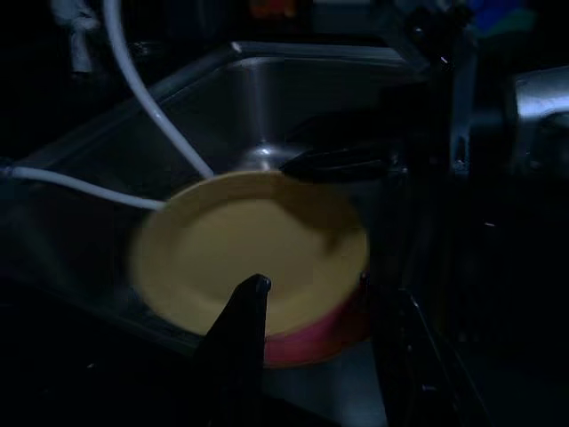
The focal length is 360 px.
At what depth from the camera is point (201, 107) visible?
1.643 feet

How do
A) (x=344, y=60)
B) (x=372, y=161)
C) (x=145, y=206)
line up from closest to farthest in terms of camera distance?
(x=372, y=161)
(x=145, y=206)
(x=344, y=60)

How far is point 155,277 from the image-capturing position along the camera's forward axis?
0.792ft

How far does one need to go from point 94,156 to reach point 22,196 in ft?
0.27

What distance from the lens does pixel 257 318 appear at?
0.08m

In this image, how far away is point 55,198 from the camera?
320 mm

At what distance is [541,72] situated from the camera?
174 millimetres

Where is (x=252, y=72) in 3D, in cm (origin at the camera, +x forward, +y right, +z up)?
(55.2, -5.4, 21.8)

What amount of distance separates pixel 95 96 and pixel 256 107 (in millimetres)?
244

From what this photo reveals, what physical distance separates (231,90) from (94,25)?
0.691 ft

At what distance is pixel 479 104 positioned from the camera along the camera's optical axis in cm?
17.8

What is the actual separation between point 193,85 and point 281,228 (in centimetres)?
30.5

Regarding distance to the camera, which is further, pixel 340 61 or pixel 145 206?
pixel 340 61

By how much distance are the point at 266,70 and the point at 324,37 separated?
0.10 metres

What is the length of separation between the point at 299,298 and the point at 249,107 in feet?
1.30

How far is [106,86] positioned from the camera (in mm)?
418

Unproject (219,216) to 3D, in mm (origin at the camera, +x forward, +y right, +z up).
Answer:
(276, -52, -3)

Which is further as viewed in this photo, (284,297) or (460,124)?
(284,297)

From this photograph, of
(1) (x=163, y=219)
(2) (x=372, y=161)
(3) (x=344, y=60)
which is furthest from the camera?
(3) (x=344, y=60)

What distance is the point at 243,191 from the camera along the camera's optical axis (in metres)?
0.28

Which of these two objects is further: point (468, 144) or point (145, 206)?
point (145, 206)

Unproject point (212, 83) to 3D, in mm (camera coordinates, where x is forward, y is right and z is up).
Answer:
(510, -107, 186)

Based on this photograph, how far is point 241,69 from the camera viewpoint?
0.54 metres
